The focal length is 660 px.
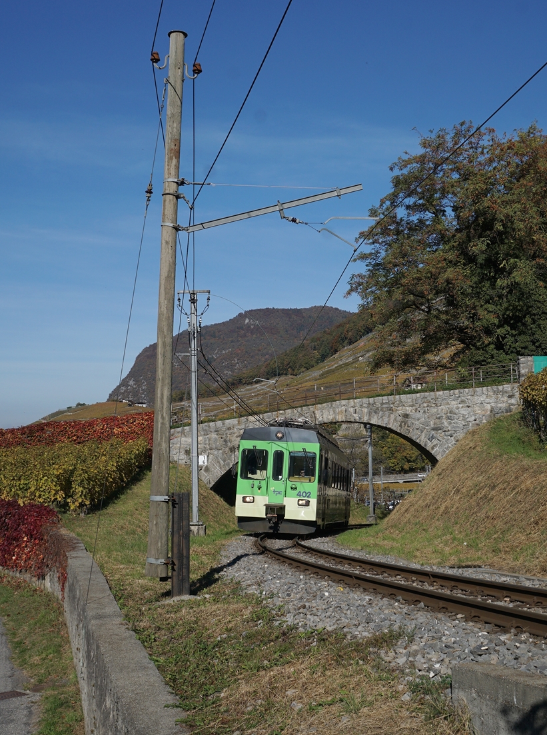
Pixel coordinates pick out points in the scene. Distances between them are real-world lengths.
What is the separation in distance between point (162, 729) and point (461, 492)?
1524 centimetres

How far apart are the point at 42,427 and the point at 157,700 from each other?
23.8 m

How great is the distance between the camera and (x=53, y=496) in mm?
15741

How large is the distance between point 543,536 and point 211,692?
9.62 meters

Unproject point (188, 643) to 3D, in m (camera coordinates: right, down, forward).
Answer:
(-0.83, 2.70, 6.49)

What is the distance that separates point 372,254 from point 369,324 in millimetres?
3629

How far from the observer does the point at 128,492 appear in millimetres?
21364

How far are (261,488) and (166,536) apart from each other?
33.1ft

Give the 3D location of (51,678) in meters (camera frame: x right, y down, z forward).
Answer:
(-2.62, 3.68, 7.85)

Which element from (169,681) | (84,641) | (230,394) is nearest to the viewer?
(169,681)

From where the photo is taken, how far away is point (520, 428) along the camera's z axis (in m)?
20.6

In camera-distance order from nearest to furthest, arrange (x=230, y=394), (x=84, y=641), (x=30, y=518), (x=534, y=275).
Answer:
(x=84, y=641) < (x=30, y=518) < (x=230, y=394) < (x=534, y=275)

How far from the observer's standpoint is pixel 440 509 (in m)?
18.2

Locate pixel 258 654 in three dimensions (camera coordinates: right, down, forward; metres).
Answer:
(-0.14, 2.54, 5.85)

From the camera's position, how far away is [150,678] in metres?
4.79

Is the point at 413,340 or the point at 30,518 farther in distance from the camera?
the point at 413,340

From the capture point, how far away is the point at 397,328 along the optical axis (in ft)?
101

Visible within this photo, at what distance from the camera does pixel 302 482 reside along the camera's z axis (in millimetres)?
18549

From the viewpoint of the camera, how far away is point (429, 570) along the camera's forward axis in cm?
1083

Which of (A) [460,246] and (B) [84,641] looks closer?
(B) [84,641]

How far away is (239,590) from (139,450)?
14971 mm

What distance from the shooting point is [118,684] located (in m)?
4.66

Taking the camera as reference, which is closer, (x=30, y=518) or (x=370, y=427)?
(x=30, y=518)
